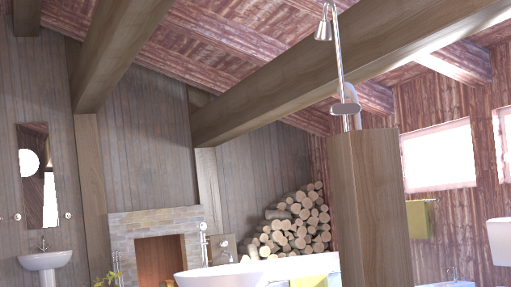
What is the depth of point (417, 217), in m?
6.636
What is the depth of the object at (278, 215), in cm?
860.3
